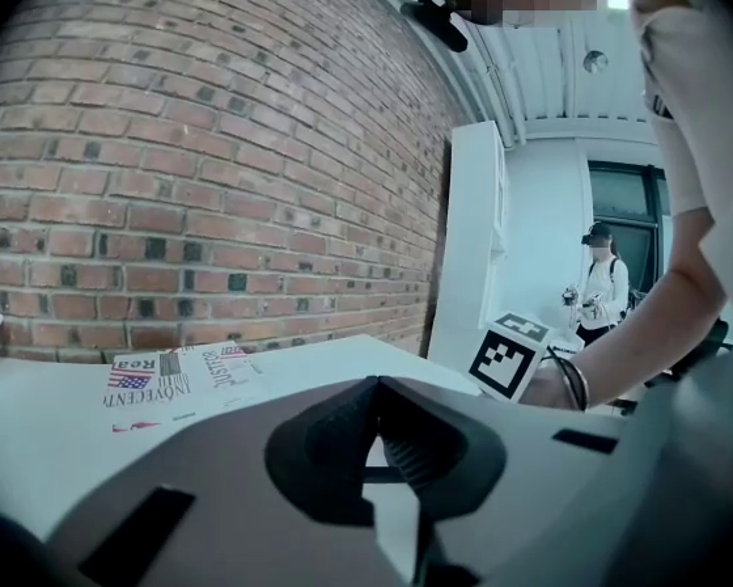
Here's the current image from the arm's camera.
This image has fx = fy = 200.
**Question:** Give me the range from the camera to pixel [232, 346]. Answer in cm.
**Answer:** 37.8 cm

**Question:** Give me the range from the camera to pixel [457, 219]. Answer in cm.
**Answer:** 96.8 cm

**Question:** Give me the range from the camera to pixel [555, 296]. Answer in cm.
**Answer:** 146.7 cm

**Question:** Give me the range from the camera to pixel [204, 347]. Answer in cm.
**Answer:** 34.3 cm

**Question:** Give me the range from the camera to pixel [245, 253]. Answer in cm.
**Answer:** 41.0 cm

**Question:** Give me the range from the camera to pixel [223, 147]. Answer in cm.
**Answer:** 30.9 cm

